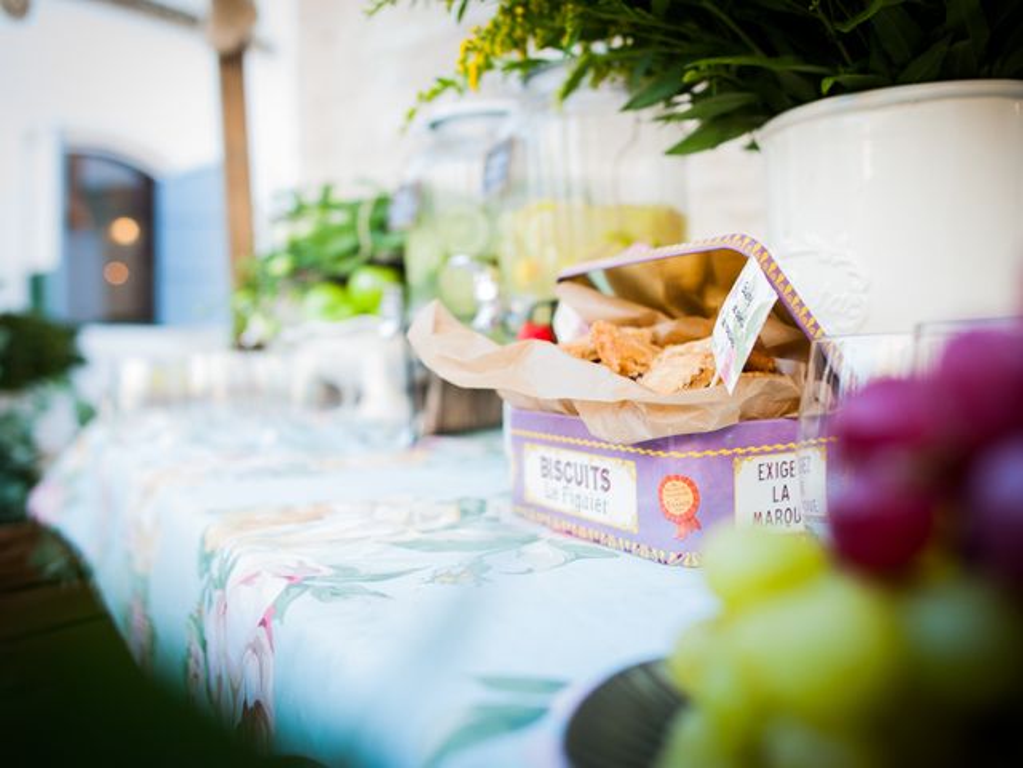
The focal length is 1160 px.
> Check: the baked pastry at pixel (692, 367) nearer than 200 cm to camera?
Yep.
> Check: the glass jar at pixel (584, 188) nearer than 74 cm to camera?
Nope.
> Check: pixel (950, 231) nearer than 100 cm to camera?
Yep.
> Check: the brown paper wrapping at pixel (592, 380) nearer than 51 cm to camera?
Nope.
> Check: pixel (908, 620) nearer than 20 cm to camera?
Nope.
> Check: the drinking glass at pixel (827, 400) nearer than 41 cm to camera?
Nope.
